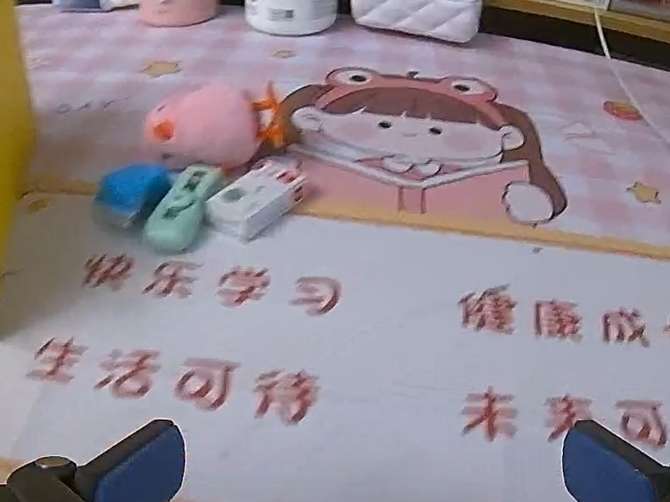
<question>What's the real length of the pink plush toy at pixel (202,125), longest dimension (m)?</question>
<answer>0.087 m</answer>
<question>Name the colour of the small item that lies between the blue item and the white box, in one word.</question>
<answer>Green</answer>
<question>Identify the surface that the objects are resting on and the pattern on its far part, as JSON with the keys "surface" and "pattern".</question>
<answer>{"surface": "desk mat", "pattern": "checked"}</answer>
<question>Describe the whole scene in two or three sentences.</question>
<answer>A desk is covered by a mat with a pink checked pattern, a cartoon girl reading a book and red Chinese writing. A pink plush toy sits on it beside a few small blue, green and white items, with more containers along the back. Two dark blue gripper fingers show at the bottom corners.</answer>
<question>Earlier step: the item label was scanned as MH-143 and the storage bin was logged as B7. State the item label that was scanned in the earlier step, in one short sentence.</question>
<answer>The scanned item label was MH-143.</answer>
